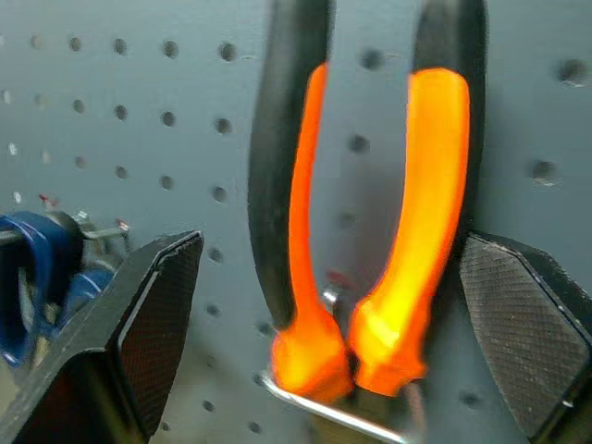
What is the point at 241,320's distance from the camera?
0.158 metres

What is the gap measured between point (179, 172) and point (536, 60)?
0.129 metres

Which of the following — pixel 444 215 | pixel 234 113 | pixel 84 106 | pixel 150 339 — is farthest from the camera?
pixel 84 106

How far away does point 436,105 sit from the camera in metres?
0.082

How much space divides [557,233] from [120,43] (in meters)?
0.176

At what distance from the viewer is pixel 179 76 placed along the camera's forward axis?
0.471 feet

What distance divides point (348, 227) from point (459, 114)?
56mm

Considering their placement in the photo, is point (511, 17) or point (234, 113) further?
point (234, 113)

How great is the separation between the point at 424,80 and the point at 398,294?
0.054m

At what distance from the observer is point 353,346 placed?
111mm

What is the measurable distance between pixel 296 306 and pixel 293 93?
5.3 centimetres

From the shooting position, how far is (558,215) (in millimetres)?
104

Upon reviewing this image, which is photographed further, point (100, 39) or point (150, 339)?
point (100, 39)

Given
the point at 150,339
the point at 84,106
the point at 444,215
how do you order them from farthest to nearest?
the point at 84,106 > the point at 444,215 > the point at 150,339

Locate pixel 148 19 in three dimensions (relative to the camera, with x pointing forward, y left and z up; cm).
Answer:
(14.4, 5.8, 8.0)

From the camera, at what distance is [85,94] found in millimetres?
167

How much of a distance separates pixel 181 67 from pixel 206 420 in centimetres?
16.7

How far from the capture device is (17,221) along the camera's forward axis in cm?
14.5

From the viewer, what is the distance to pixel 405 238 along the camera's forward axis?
95 mm

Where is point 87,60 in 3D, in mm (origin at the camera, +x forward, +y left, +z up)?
(162, 93, 72)

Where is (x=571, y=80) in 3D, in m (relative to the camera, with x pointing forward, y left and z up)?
(0.096, -0.074, 0.037)

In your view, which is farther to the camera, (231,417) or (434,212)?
(231,417)

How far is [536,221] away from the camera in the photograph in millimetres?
106
